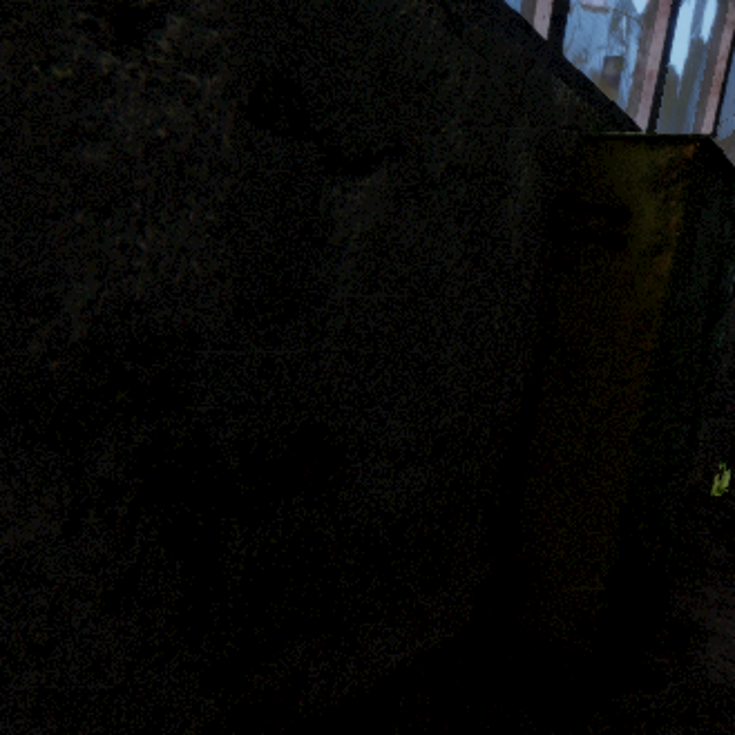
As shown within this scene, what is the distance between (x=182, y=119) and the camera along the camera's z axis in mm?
1444

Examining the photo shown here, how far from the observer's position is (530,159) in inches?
104

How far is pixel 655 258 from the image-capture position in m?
2.77

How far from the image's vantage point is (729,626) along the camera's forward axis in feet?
13.8

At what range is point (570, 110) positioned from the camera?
2.83m

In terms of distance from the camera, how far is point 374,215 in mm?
1962

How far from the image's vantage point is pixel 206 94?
1.48m

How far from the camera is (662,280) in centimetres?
276
